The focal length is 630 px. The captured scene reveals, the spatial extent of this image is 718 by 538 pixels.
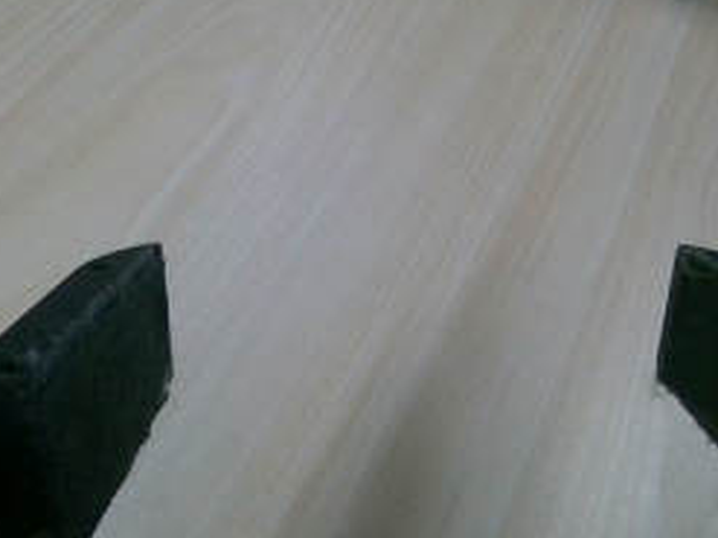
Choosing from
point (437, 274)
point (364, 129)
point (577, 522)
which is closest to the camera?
point (577, 522)

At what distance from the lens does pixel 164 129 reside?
197 millimetres

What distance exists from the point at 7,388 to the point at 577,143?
0.181 metres

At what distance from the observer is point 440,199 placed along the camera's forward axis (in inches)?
7.45

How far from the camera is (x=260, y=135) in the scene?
0.197 m

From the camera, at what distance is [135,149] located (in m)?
0.193

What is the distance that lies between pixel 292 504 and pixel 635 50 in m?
0.188

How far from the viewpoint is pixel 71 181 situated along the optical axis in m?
0.187

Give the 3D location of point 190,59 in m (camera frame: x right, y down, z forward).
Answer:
(-0.057, -0.071, 0.210)

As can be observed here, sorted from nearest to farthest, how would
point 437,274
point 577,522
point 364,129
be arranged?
point 577,522 → point 437,274 → point 364,129

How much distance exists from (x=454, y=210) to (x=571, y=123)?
54mm

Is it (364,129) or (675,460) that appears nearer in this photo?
(675,460)

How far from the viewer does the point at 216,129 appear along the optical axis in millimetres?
197

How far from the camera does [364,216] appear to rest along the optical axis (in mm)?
186

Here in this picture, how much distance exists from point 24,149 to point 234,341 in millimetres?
92

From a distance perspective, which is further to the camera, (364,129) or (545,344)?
(364,129)

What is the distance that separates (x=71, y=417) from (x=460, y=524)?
107 millimetres

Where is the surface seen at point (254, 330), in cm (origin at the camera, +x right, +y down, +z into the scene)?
(-2.8, 1.6, 16.9)

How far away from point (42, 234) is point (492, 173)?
134mm

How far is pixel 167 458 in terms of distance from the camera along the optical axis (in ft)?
0.507

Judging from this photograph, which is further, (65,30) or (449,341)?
(65,30)

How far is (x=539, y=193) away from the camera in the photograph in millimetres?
192

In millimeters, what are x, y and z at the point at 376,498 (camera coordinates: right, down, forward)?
(4, 54, 152)
